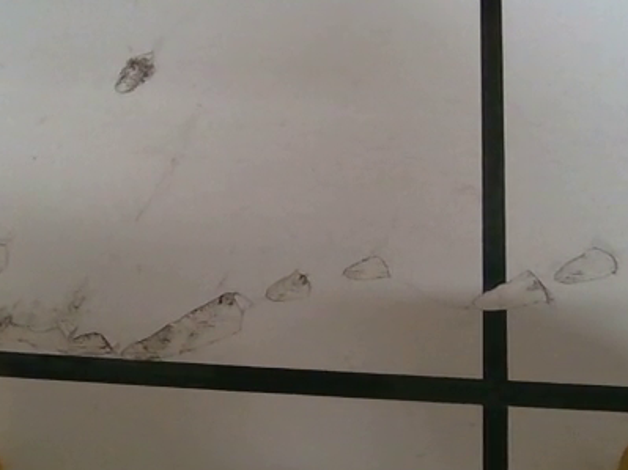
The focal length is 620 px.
The range from the camera to pixel (422,285) is 10.2 centimetres.
The camera sees pixel (493,428) at a depth of 9.7 centimetres.
The camera is separated from pixel (402,285) by 10.2 centimetres.
